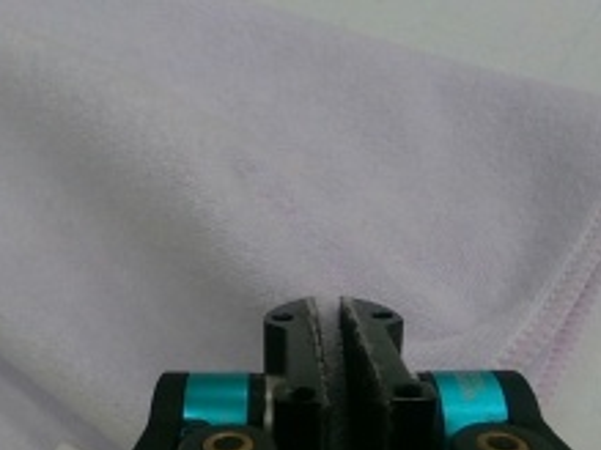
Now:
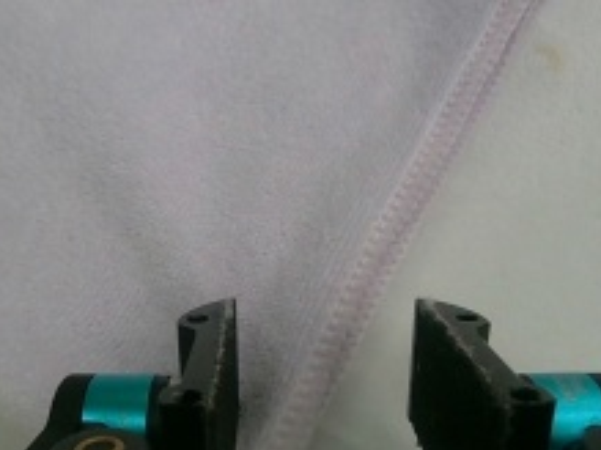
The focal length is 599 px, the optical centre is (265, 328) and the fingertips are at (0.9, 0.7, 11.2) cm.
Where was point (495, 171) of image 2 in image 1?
[598, 384]
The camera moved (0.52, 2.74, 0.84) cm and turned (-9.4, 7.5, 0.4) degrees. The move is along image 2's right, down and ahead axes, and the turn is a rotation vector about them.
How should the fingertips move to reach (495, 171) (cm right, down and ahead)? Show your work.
In image 1: (598, 384)
Lens distortion: small
Without the rotation = (598, 384) rotated by (9.4, -7.5, -0.4) degrees = (501, 283)
Parallax in y = 283 - 171 = 112 px
Pixels from centre = 283 - 328 = -45 px
Depth = (focal length * move down - pixels from centre * move ahead) / parallax = (599 * 2.74 - (-45) * 0.84) / 112 = (1641.26 - (-37.8)) / 112 = 1679.06 / 112 = 15.0 cm
Right of the camera = (x - centre x) * depth / focal length = (495 - 265) * 15.0 / 599 = 5.8 cm
Down from the camera = (y - centre y) * depth / focal length = (171 - 328) * 15.0 / 599 = -3.9 cm
From the fingertips = (right, down, depth) - fingertips = (5.8, -3.9, 15.0) - (0.9, 0.7, 11.2) = (4.9, -4.6, 3.8) cm
Between the fingers? no
